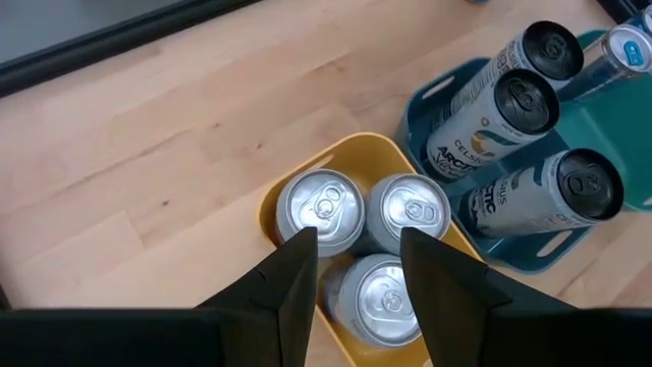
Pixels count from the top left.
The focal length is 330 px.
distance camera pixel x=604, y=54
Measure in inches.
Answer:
12.3in
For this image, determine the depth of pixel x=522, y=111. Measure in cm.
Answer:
24.2cm
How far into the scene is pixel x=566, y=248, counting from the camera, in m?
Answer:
0.307m
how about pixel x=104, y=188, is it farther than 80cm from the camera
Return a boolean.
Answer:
false
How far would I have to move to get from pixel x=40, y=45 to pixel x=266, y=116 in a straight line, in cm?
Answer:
23.2cm
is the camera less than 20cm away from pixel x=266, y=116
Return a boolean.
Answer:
false
